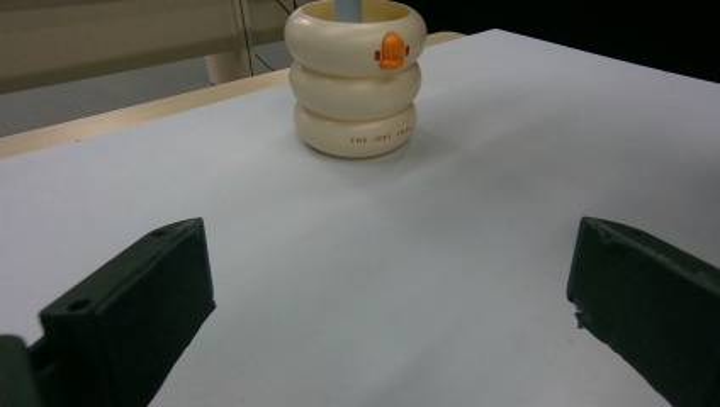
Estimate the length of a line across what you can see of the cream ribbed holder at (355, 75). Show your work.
Actual span ~ 9.8 cm
Opposite edges: (289, 79), (420, 79)
Span in the image = 420 - 289 = 131 px
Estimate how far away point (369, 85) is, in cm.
25.5
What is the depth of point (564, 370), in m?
0.166
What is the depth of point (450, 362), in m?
0.168
